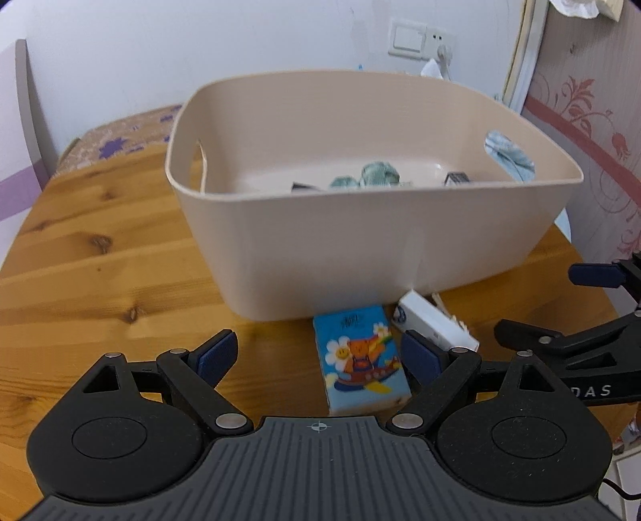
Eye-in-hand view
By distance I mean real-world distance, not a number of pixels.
Quick check: how far is the point at (145,78) from the point at (507,73)?
90.4 cm
How far apart, point to point, are the point at (216,159) and the point at (372,14)?
50.0 cm
depth from camera for the point at (372,14)
44.8 cm
Tell me the distance from the viewpoint to the point at (358,155).
32.4 cm
How far back from the lens is the point at (390,126)?
30.4 cm
In this picture, how far from the camera is the point at (216,159)?
25.6 cm
What's the length of the vector from the point at (271,371) to the point at (358,155)?
25.0 cm
